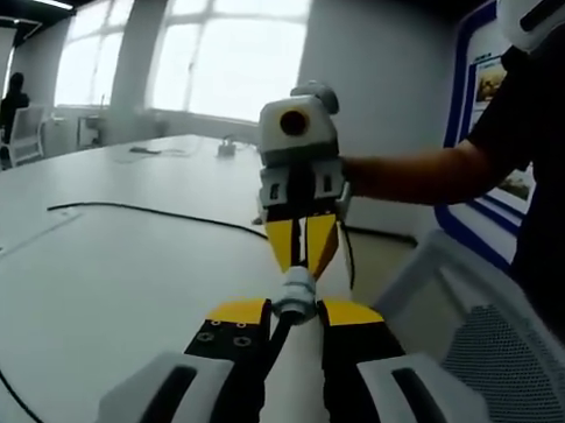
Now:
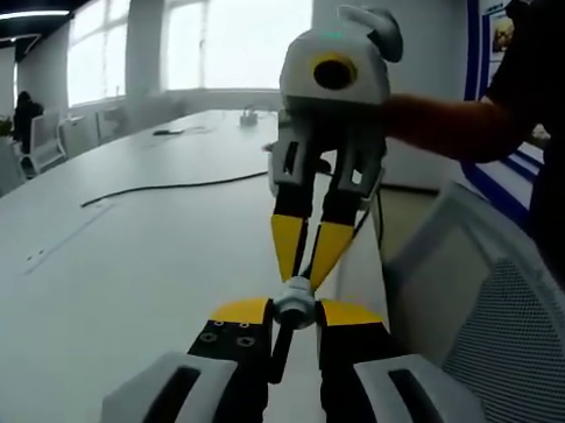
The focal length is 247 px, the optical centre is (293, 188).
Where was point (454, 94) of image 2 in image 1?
[435, 141]
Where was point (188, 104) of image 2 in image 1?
[169, 125]
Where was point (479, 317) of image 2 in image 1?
[460, 363]
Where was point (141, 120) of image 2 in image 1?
[121, 134]
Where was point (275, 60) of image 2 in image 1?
[261, 92]
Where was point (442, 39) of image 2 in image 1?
[427, 86]
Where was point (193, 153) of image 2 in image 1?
[168, 175]
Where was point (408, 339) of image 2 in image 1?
hidden
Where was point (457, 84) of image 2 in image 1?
[438, 131]
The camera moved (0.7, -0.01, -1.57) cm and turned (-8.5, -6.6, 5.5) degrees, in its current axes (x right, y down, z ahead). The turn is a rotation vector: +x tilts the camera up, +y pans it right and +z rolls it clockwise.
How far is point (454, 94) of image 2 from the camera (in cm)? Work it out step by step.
Match in image 1: (435, 141)
Lens distortion: too large to triangulate
Estimated depth ≈ 195.1 cm
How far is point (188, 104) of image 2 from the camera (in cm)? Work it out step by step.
Match in image 1: (169, 125)
Lens distortion: too large to triangulate
Estimated depth ≈ 256.7 cm
